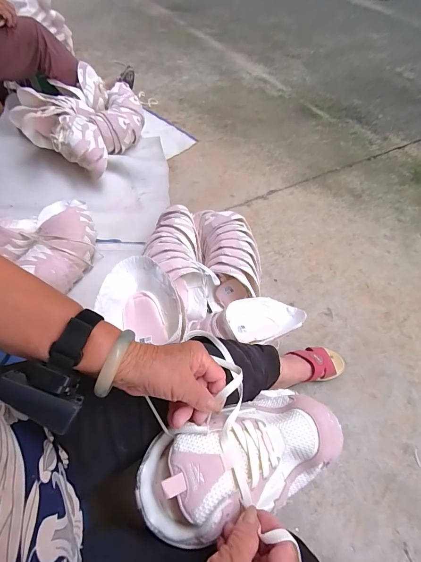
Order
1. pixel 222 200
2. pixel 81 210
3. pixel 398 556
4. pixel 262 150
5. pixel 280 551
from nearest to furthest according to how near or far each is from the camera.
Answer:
pixel 280 551
pixel 398 556
pixel 81 210
pixel 222 200
pixel 262 150

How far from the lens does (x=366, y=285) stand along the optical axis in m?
0.921

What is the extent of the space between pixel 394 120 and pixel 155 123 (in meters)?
1.313

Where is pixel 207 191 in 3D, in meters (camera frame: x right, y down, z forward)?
(-0.010, -0.357, 1.157)

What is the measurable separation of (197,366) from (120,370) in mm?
75

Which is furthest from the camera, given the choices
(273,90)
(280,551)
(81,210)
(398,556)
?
(273,90)

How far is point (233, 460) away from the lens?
29.4 centimetres

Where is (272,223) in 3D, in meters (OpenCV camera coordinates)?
(0.229, -0.213, 1.071)

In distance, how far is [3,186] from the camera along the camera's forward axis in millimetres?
1108

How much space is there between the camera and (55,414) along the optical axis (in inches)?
9.64

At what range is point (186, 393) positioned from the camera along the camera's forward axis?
0.276m

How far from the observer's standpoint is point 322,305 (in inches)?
34.74

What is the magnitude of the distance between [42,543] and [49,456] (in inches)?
2.56

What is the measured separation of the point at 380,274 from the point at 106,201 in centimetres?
99.1

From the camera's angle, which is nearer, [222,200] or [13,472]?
[13,472]

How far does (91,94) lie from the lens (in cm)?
119.1

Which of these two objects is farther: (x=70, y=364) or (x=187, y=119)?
(x=187, y=119)

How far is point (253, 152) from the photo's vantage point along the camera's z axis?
4.298 feet

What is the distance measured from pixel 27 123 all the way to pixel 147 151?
1.438 ft

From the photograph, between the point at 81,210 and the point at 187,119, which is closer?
the point at 81,210

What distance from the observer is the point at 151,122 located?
1.374 meters

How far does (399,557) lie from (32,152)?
169.2cm

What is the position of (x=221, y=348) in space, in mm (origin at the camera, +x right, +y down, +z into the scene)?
(15, 88, 379)
